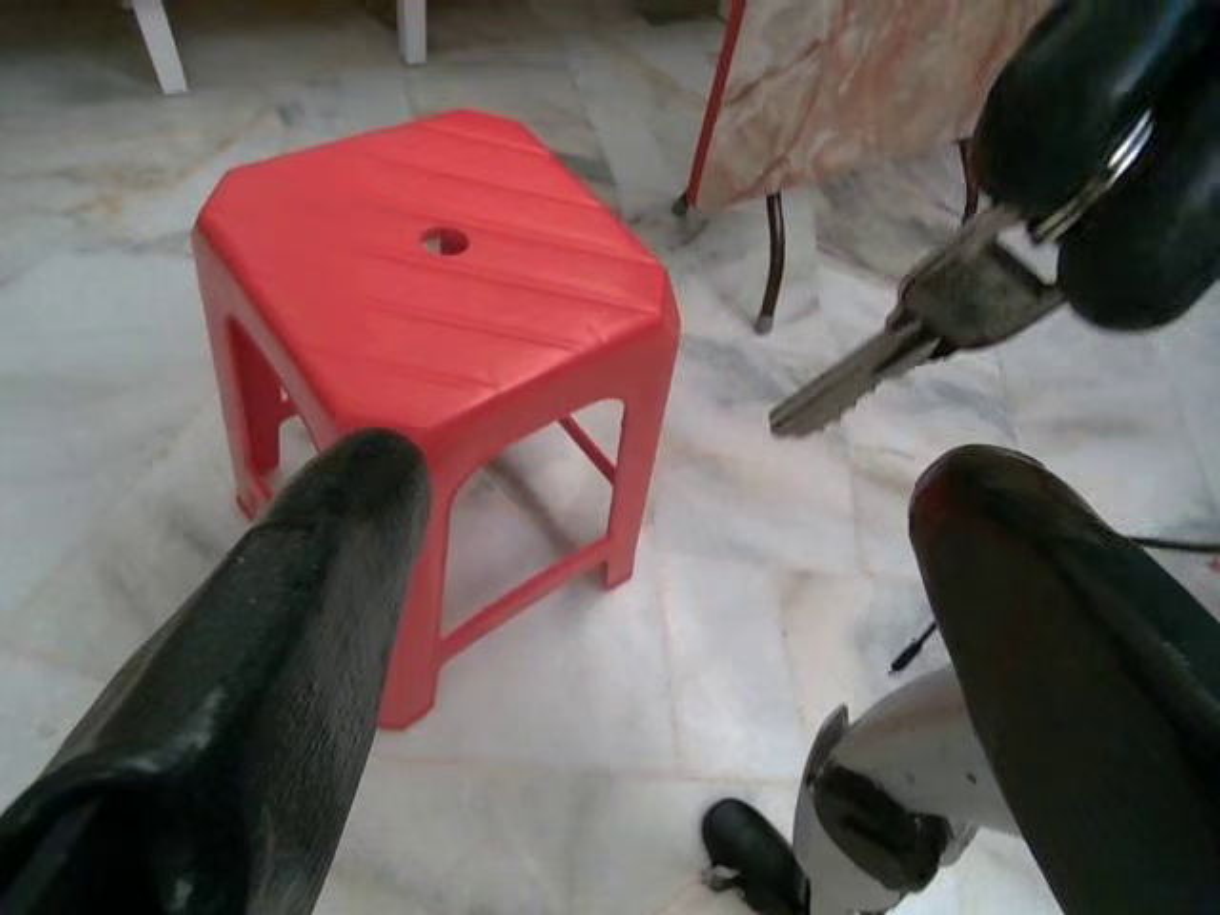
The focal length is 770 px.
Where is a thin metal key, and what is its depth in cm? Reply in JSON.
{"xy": [973, 296], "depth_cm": 11.0}
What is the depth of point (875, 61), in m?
0.837
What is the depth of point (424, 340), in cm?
49.4
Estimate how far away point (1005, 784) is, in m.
0.080
